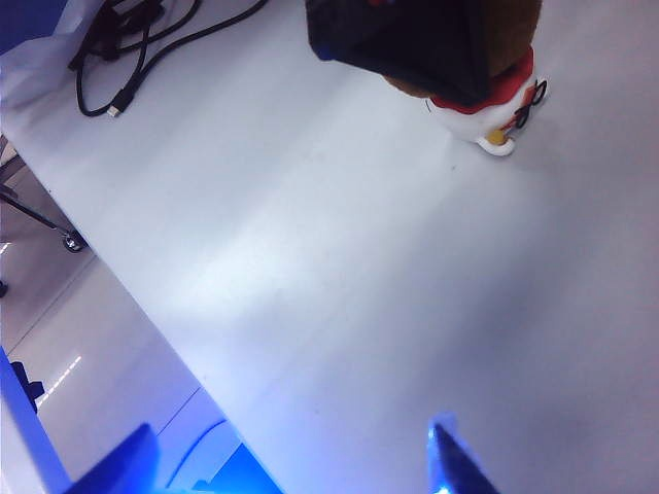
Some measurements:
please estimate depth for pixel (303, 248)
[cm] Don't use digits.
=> Twenty-eight centimetres.
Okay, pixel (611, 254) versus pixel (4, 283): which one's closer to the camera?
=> Pixel (611, 254).
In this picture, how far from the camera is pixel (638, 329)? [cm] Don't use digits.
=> Twenty centimetres.
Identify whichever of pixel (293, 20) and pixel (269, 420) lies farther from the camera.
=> Pixel (293, 20).
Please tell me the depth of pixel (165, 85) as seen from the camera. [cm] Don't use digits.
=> Thirty-nine centimetres.
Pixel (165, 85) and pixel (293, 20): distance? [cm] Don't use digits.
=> Twelve centimetres.
